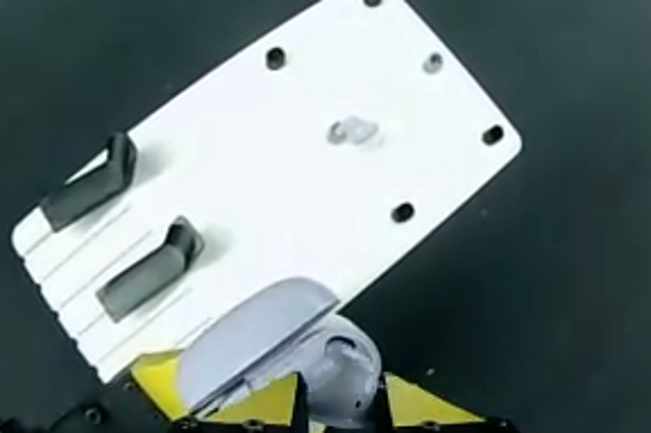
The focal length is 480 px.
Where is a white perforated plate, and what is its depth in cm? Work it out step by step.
Position in the image: (239, 159)
Edge pixels: (186, 92), (343, 300)
Size in pixels = sqrt((343 - 186)^2 + (300 - 92)^2) = 261 px
True size ≈ 15.6 cm
Depth = focal length * true size / size in pixels = 480 * 15.6 / 261 = 28.7 cm
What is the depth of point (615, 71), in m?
0.338
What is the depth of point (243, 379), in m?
0.120
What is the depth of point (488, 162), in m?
0.297
